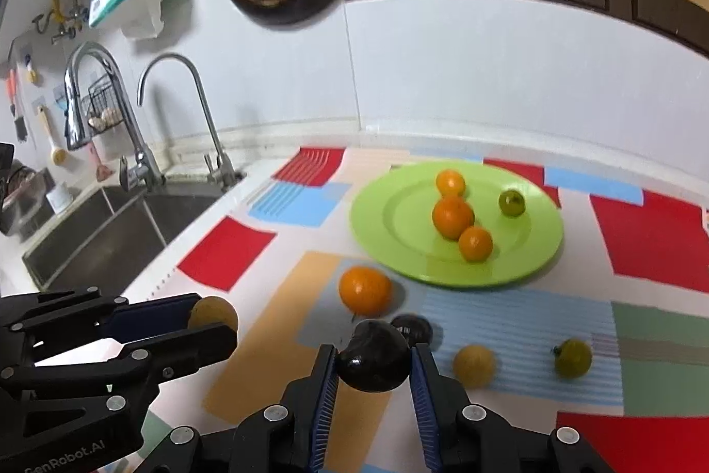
Operator: Considering only the yellow fruit at (473, 365) and the dark fruit at (375, 360), is the yellow fruit at (473, 365) in the foreground or the background?
Robot: The background
Operator: For a grab at the centre of this view, which way would the grab be too far relative to the yellow fruit at (473, 365), right or left?
Robot: Left
Operator: If a radar at the camera scanned the scene, which of the dark fruit at (375, 360) or the yellow fruit at (473, 365) would give the shorter echo delay?
Robot: The dark fruit
